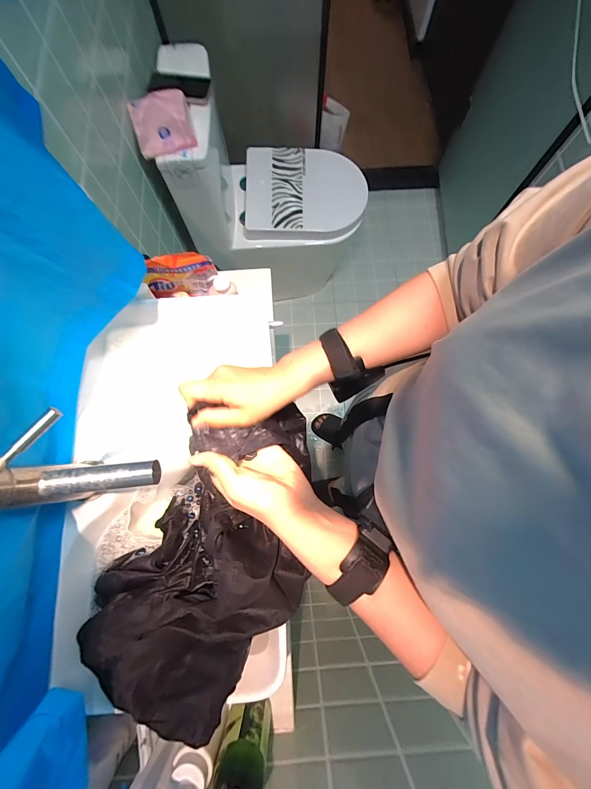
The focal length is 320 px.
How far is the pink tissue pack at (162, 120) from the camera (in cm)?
74.4
